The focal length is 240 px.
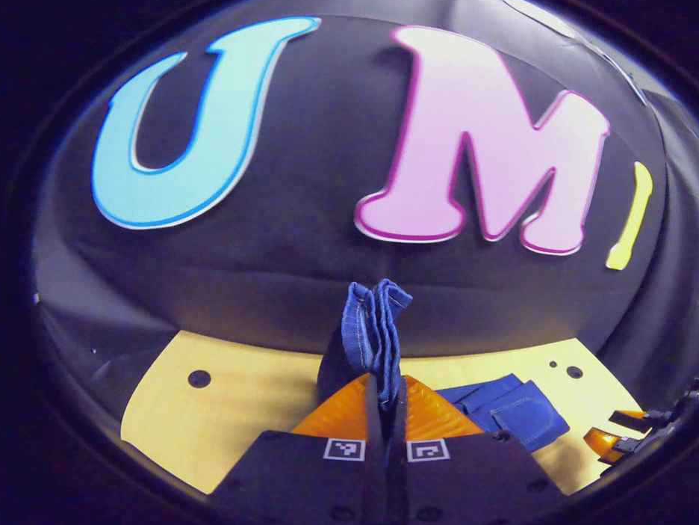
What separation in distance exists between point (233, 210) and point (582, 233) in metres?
0.480

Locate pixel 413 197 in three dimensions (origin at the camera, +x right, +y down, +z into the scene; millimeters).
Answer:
(61, -74, 222)

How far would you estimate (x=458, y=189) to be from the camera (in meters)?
0.213

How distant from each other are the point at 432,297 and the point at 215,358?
0.463 meters

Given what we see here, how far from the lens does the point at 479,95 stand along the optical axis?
14.6 centimetres

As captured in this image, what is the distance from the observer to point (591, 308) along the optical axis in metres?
0.344

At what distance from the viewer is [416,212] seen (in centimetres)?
23.3

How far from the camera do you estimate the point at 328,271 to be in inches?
11.58

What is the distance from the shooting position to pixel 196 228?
259mm

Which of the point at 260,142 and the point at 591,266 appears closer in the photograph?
the point at 260,142

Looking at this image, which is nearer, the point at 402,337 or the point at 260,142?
the point at 260,142

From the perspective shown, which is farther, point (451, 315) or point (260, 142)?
point (451, 315)

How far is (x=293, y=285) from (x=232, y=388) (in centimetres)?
28.7

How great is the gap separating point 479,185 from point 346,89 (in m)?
0.170

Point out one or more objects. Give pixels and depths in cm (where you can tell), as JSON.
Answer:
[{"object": "table", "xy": [247, 391], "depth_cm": 36.2}, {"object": "cuffs", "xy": [373, 324]}]

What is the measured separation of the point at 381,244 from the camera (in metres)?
0.263

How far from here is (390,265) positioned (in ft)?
0.922

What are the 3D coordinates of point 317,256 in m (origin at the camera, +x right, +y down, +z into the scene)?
(-0.039, -0.009, 0.280)
